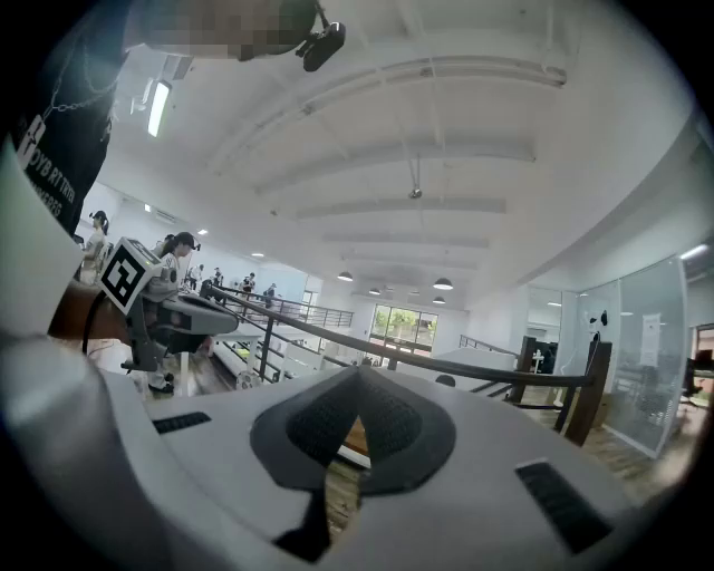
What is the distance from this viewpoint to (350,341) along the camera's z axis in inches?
53.03

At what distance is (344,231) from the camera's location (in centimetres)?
580.1

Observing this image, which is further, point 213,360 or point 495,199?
point 495,199

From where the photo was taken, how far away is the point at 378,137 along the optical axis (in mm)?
2158

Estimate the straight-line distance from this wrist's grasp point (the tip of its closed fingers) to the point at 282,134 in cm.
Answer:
361.4

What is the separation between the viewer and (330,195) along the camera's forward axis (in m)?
4.002

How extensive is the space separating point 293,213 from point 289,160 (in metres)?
2.461

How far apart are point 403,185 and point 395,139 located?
1.111 m

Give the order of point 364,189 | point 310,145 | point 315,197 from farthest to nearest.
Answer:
point 315,197
point 364,189
point 310,145

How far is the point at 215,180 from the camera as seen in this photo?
10.505ft

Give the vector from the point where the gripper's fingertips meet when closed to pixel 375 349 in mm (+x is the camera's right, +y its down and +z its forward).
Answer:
(138, 458, 1139)

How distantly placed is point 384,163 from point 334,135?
927mm

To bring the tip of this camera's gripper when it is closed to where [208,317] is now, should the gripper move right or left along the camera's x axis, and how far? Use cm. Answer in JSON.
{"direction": "left", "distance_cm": 19.3}

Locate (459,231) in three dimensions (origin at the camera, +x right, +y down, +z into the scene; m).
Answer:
(2.778, -1.444, 4.131)

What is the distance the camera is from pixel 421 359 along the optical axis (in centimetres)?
109.4

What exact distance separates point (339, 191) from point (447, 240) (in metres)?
3.376

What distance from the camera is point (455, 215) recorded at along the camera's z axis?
11.745 ft

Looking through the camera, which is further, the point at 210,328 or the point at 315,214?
the point at 315,214

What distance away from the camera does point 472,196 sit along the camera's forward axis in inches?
113.16

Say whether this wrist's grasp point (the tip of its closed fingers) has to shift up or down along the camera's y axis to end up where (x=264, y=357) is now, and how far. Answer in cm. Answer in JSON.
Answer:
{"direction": "down", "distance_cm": 83.8}

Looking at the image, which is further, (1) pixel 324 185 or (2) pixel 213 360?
(1) pixel 324 185

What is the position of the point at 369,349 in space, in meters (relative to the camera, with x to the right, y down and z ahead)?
(0.089, 0.517, 1.261)

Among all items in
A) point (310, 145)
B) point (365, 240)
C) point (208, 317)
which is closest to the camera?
point (208, 317)

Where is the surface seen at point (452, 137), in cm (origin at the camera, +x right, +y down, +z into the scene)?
(137.5, -213.9, 180.2)

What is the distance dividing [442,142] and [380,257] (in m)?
4.868

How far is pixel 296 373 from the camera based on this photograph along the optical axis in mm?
1311

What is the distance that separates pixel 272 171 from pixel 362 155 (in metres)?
2.160
